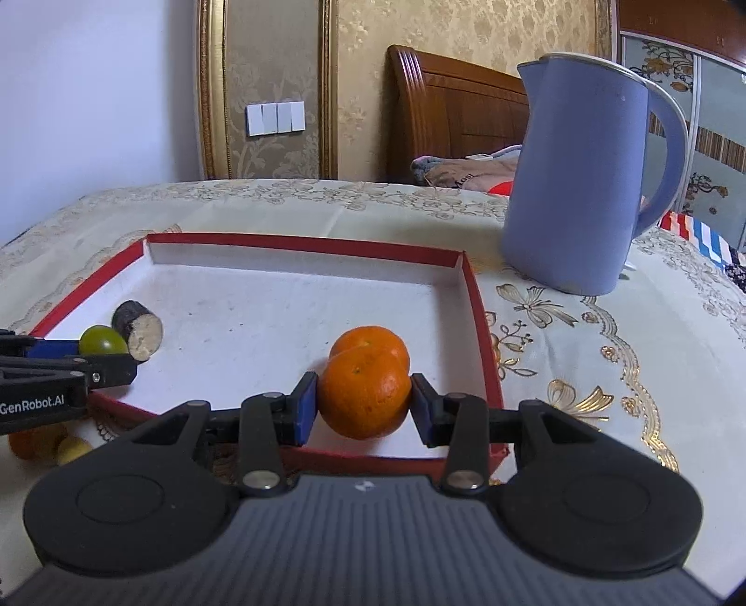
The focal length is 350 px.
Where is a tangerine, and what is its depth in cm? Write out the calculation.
Location: (363, 383)
Opposite edges: (356, 439), (370, 345)
Apparent span = sqrt((370 - 356)^2 + (439 - 345)^2) = 95 px
Real span: about 3.6 cm
Depth = focal length * real span / apparent span = 350 * 3.6 / 95 = 13.3 cm
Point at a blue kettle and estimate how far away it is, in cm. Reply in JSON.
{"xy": [573, 217], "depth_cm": 27.3}
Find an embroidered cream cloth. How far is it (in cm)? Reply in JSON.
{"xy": [648, 361], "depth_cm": 21.1}
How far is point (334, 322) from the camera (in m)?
0.25
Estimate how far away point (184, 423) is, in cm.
8.0
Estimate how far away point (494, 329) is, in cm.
25.0
